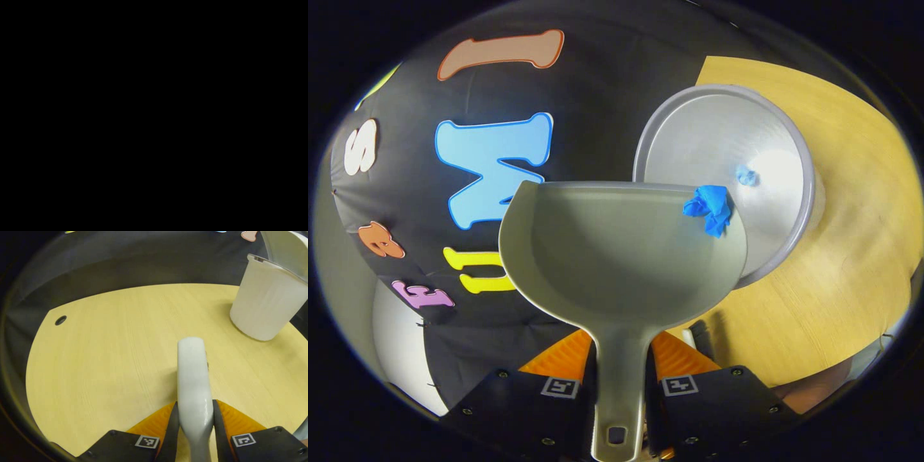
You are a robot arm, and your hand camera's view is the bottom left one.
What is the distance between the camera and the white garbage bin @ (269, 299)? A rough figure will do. 220 millimeters, roughly.
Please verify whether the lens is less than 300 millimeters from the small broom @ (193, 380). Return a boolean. True
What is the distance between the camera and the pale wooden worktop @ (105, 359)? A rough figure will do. About 320 millimeters from the camera.
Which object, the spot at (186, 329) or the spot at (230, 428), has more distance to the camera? It would be the spot at (186, 329).
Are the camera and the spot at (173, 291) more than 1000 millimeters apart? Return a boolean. False
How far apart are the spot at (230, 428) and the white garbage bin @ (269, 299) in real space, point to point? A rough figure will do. Around 363 millimeters.
